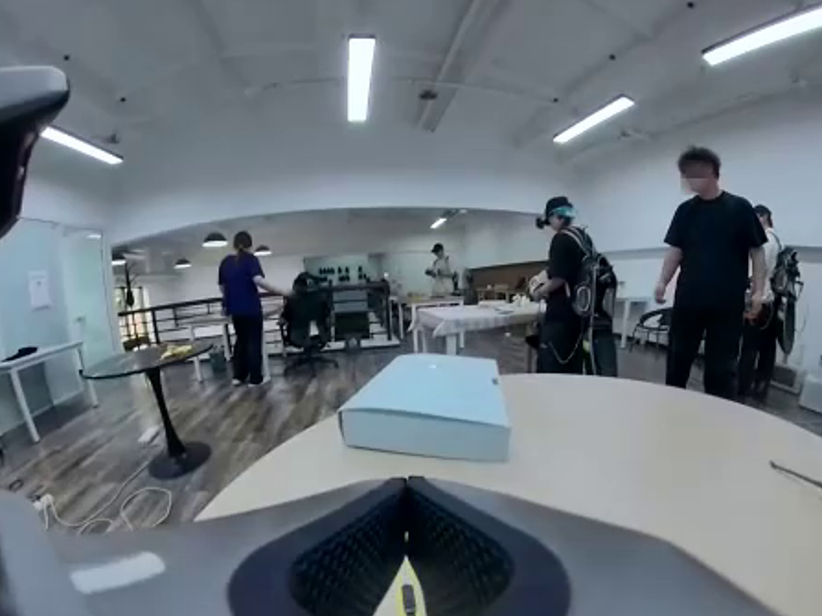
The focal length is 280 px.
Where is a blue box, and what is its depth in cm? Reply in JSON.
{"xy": [433, 409], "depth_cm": 37.4}
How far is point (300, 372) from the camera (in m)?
3.32
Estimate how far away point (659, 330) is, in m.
3.06
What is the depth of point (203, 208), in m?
3.34
